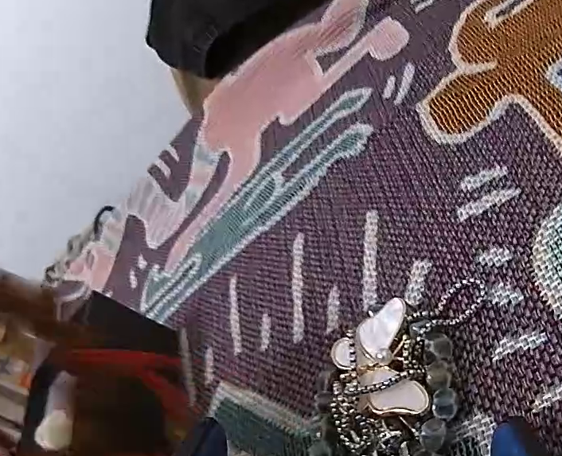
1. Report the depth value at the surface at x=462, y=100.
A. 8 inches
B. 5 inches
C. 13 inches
A. 8 inches
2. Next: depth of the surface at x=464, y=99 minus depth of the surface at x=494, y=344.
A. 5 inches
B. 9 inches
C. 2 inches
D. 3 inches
D. 3 inches
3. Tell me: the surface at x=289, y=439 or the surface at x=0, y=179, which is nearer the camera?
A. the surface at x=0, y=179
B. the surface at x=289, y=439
B. the surface at x=289, y=439
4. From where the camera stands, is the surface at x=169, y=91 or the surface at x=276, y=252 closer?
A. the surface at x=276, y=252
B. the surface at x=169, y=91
A. the surface at x=276, y=252
